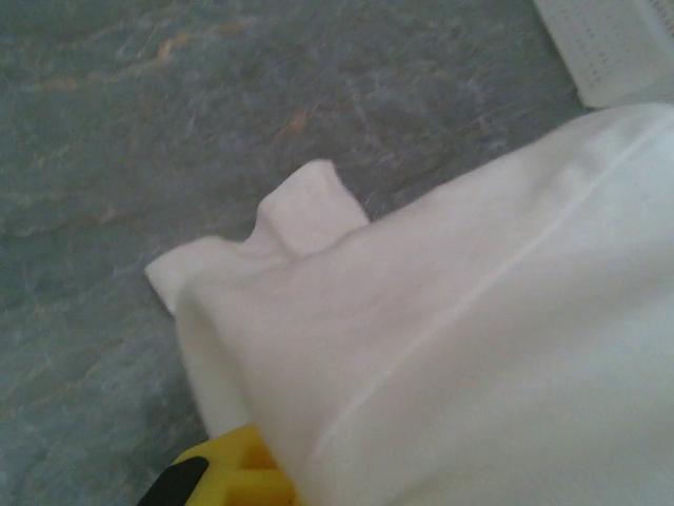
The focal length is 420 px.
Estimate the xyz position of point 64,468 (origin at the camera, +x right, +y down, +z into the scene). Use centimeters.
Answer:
(-13.8, 11.1, 21.2)

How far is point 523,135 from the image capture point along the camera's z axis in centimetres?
42.8

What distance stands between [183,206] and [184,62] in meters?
0.122

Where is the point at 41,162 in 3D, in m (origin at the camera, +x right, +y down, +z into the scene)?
(-0.182, -0.057, 0.257)

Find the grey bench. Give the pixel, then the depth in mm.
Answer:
[159, 105], 298 mm

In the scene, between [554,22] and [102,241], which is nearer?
[102,241]

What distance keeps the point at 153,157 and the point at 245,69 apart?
112 mm

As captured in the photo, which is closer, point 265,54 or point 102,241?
point 102,241

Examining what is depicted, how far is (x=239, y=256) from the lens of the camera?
25.9 cm

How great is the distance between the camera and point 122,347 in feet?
0.784

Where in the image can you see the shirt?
[474, 349]

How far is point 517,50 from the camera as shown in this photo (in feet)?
1.561

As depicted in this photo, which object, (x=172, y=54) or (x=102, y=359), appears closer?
(x=102, y=359)

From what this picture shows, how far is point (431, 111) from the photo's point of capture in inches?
15.44

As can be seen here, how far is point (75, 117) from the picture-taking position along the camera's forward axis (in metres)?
0.274

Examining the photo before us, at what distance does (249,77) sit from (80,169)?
14.6 cm

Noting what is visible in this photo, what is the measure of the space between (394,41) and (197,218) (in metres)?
0.273

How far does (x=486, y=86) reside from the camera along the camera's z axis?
1.421 feet

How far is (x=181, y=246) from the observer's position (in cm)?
27.0
